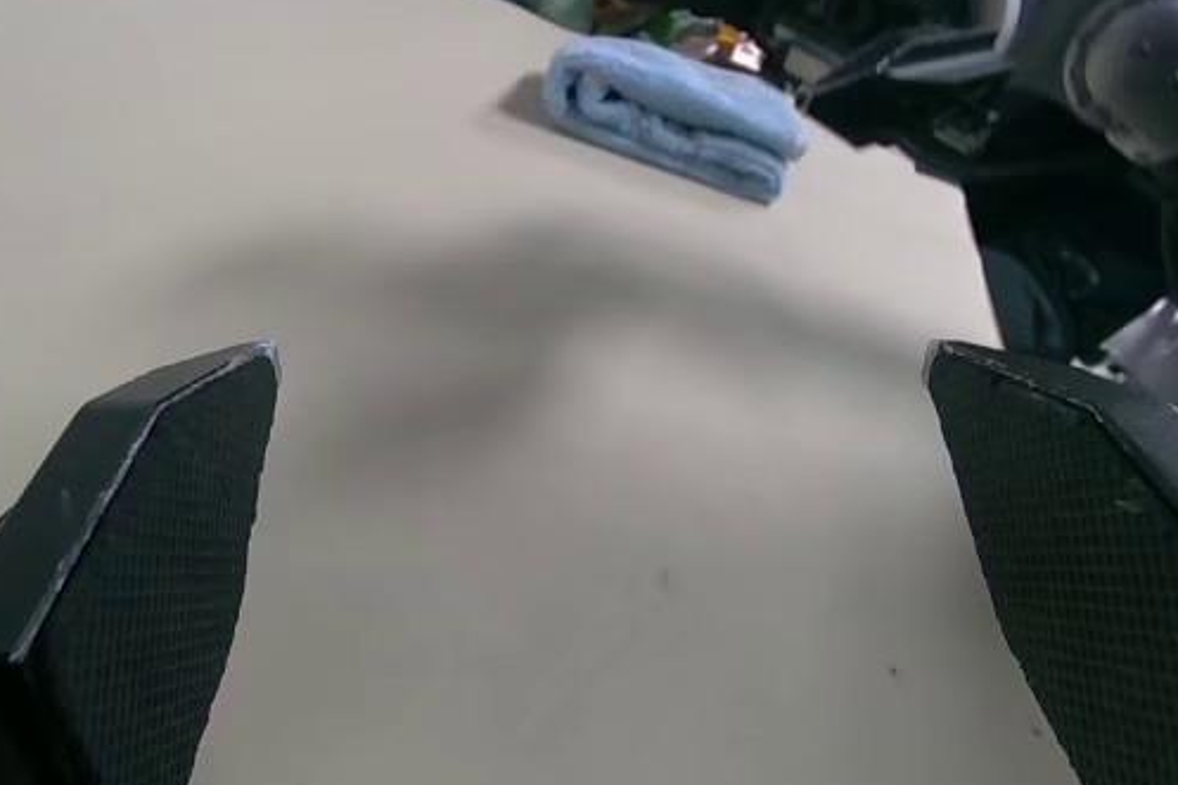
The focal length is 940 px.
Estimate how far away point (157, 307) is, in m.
0.266
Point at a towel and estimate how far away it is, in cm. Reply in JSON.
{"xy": [714, 124], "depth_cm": 53.0}
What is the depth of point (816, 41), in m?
0.273
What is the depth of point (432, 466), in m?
0.239
